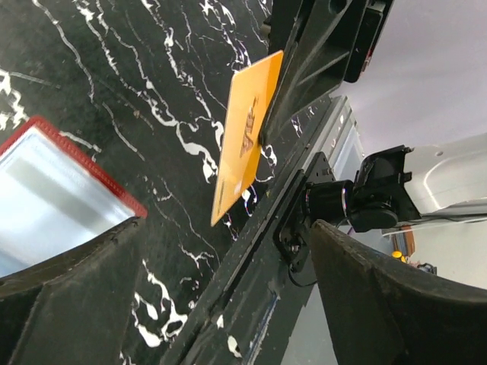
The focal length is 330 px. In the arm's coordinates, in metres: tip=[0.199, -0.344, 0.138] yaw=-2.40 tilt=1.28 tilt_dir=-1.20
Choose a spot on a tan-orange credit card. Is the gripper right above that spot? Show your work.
Tan-orange credit card: pixel (254, 81)
Where the gripper would land: (88, 236)
Offset right in the picture ~ -0.003 m
Offset up in the picture ~ 0.064 m
Picture right, in the arm's axes = (cos(yaw), sin(yaw)) = (cos(-2.40), sin(-2.40)) = (-0.737, -0.675)
Picture up, in the arm's axes = (-sin(yaw), cos(yaw)) = (0.675, -0.737)
Move = offset right * picture right + offset up * picture up = -0.003 * (-0.737, -0.675) + 0.064 * (0.675, -0.737) = (0.045, -0.045) m
Goal = tip + move = (0.199, -0.344) + (0.045, -0.045) = (0.244, -0.389) m
Distance to move = sqrt(0.045**2 + (-0.045)**2) = 0.064 m
Lined up (within 0.02 m)? 0.064 >= 0.02, so no
